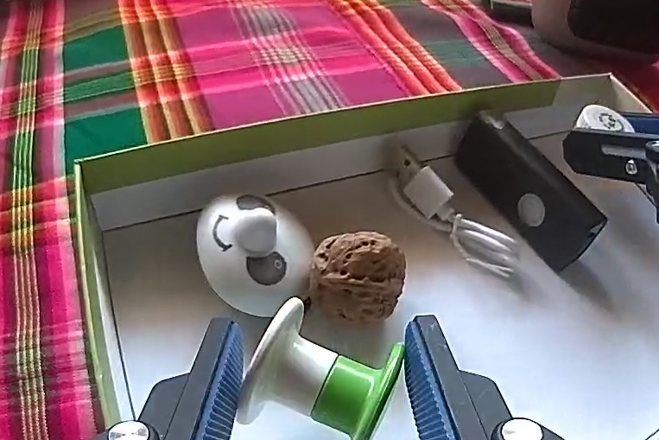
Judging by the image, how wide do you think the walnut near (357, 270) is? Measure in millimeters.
approximately 29 mm
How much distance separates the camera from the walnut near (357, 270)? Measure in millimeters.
approximately 149 mm
